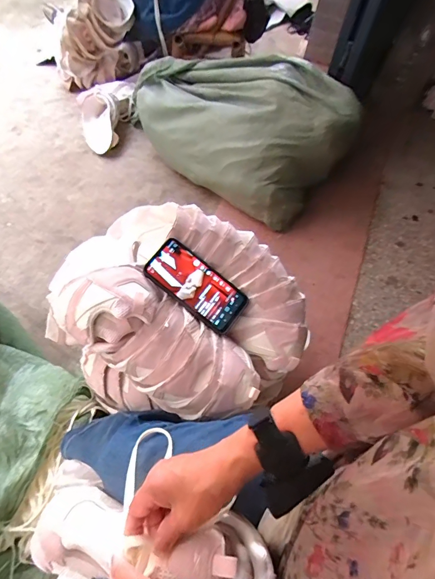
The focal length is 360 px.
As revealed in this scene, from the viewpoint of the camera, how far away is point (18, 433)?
70.8 cm

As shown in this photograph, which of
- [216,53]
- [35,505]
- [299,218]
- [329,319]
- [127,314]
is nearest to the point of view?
[127,314]

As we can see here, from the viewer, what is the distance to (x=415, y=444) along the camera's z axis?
250 mm

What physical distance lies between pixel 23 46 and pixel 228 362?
2111mm

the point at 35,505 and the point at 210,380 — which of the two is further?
the point at 35,505

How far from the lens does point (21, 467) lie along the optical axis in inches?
26.53

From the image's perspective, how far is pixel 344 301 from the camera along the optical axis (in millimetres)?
1094

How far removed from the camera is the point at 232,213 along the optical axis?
1.231m

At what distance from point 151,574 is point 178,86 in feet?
4.250

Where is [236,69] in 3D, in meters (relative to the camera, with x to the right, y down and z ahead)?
(0.059, -0.682, 1.123)

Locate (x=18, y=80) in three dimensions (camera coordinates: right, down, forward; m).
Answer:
(-0.929, -0.976, 1.696)

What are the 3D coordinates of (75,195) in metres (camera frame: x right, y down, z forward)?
(-0.514, -0.341, 1.312)

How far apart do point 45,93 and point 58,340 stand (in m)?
1.530

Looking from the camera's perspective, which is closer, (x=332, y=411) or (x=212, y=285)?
(x=332, y=411)

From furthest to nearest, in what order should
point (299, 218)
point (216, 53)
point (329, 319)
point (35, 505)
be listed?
point (216, 53) > point (299, 218) > point (329, 319) > point (35, 505)

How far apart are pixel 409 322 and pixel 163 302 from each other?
13.65 inches

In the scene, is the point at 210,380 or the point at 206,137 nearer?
the point at 210,380

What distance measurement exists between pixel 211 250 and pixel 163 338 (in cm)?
16.8

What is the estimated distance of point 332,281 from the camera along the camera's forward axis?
113.0cm

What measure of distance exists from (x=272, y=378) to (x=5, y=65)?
201.0 centimetres

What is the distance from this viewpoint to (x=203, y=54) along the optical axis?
1.552m

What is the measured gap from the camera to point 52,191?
132.7 cm

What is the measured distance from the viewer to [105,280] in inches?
20.54
